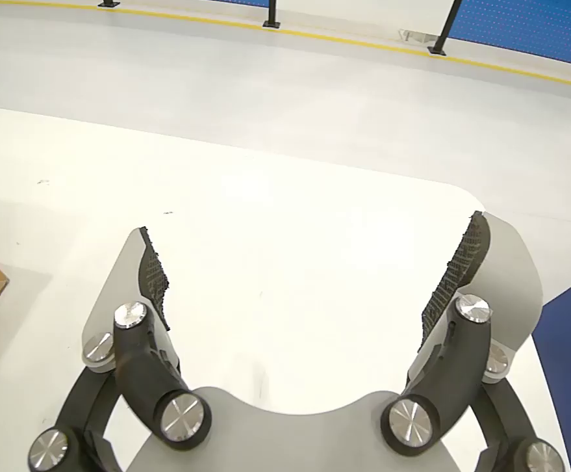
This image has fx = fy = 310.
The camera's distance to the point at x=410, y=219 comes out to 42 cm.
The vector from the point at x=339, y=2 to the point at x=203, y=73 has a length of 125 cm.
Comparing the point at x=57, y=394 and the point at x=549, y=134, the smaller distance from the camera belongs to the point at x=57, y=394.
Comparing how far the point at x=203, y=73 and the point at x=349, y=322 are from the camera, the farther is the point at x=203, y=73.
